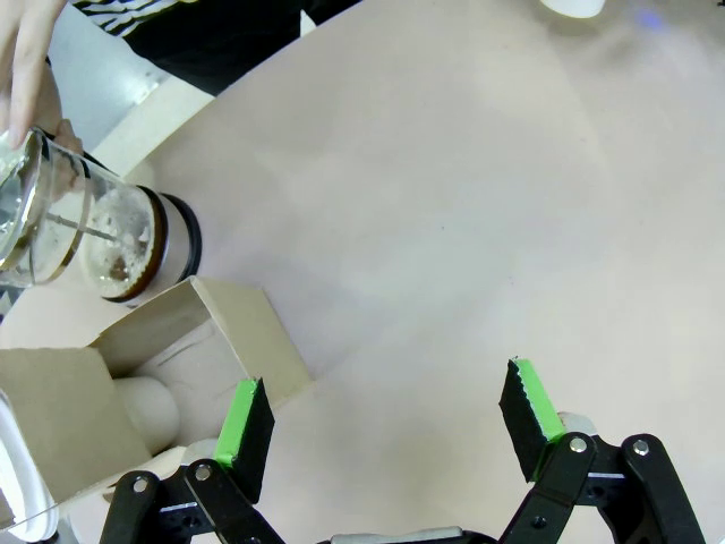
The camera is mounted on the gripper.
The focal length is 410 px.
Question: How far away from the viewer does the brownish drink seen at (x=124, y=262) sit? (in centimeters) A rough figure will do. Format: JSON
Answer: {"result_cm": 24}

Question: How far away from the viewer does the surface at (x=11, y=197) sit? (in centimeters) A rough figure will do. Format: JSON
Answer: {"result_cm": 16}

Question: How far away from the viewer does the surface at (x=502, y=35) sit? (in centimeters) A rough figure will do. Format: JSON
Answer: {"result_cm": 30}

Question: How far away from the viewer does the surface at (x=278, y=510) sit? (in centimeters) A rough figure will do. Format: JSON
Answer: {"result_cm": 28}

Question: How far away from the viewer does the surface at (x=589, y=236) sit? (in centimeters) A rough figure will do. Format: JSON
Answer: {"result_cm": 27}

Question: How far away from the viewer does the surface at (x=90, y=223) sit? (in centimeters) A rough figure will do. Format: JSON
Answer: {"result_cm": 20}

